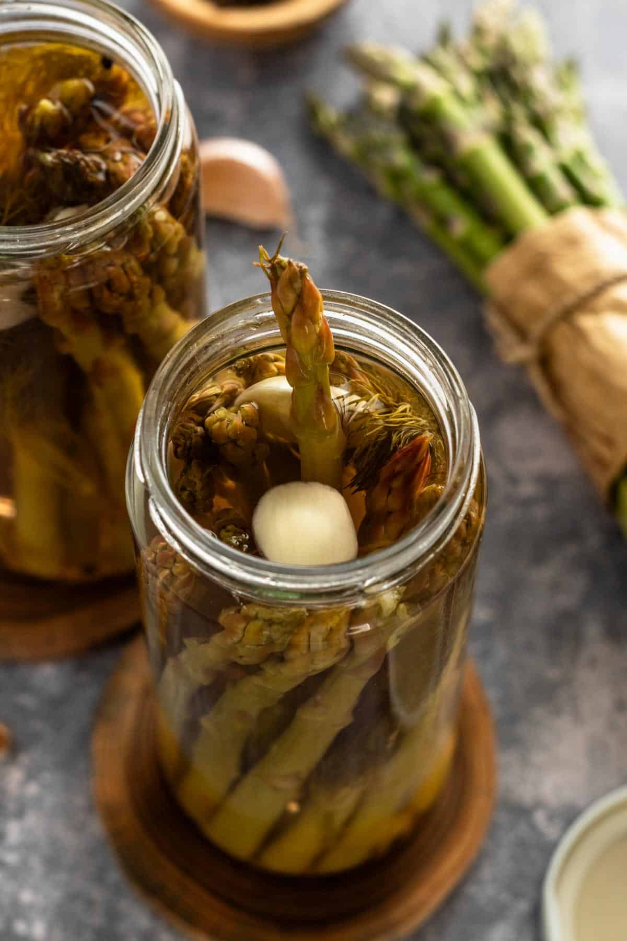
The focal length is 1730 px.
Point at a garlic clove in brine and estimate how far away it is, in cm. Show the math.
Location: (276, 404)
Edge pixels: (235, 404), (348, 393)
Apparent span = √((348 − 235)² + (404 − 393)²) = 114 px
Physical span ≈ 2.7 cm
Depth = focal length × physical span ÷ apparent span = 1730 × 2.7 ÷ 114 = 41.0 cm
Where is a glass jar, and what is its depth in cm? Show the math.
Location: (352, 625)
Edge pixels: (301, 874), (324, 291)
Apparent span = √((324 − 301)² + (874 − 291)²) = 583 px
Physical span ≈ 13.9 cm
Depth = focal length × physical span ÷ apparent span = 1730 × 13.9 ÷ 583 = 41.2 cm
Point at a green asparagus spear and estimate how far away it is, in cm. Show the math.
Location: (454, 131)
Edge pixels: (368, 42), (538, 225)
Apparent span = √((538 − 368)² + (225 − 42)²) = 250 px
Physical span ≈ 8.7 cm
Depth = focal length × physical span ÷ apparent span = 1730 × 8.7 ÷ 250 = 60.2 cm
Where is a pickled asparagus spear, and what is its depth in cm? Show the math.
Location: (296, 749)
Edge pixels: (223, 847), (394, 619)
Apparent span = √((394 − 223)² + (847 − 619)²) = 285 px
Physical span ≈ 7.1 cm
Depth = focal length × physical span ÷ apparent span = 1730 × 7.1 ÷ 285 = 43.1 cm
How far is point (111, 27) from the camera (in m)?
0.45
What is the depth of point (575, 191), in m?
0.61
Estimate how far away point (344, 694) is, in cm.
40.5
